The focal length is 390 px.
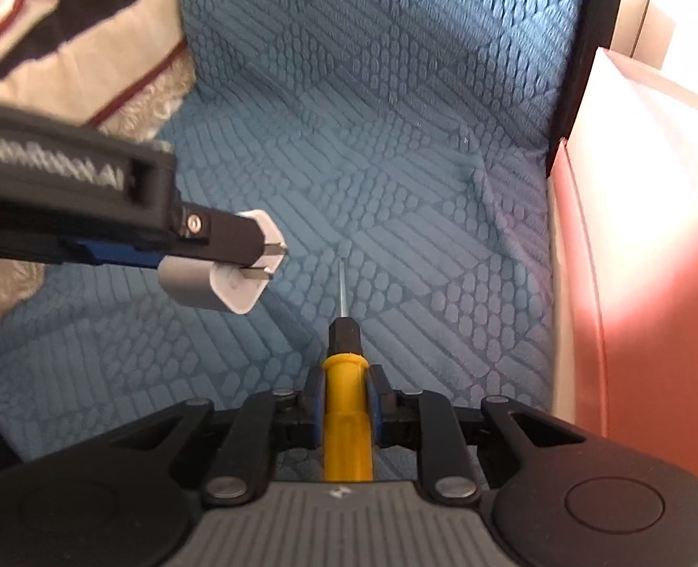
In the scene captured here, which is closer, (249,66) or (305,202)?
(305,202)

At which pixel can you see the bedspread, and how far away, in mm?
[389, 167], 283 mm

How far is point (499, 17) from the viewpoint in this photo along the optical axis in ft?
0.743

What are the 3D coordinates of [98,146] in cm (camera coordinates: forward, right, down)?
(6.4, -5.1, -2.8)

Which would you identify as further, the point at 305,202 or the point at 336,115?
the point at 336,115

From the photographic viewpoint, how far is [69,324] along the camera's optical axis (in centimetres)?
20.7

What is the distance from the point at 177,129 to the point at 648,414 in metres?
0.403

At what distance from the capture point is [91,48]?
0.217 meters

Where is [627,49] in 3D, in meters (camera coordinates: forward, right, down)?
(0.191, 0.207, -0.172)

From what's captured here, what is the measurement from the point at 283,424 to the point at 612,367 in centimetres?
15.2

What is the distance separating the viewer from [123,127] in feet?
0.929

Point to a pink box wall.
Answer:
[641, 298]

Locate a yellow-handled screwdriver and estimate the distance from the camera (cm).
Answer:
[345,409], 11.6 cm

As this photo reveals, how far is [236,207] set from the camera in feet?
0.858

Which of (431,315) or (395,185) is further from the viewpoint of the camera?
(395,185)

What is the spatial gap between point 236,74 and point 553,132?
0.975 feet

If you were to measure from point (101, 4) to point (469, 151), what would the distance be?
34.1 cm

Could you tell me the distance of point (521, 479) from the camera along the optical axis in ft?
0.181

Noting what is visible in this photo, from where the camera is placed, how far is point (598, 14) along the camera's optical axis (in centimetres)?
18.2

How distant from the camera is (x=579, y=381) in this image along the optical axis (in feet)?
0.582
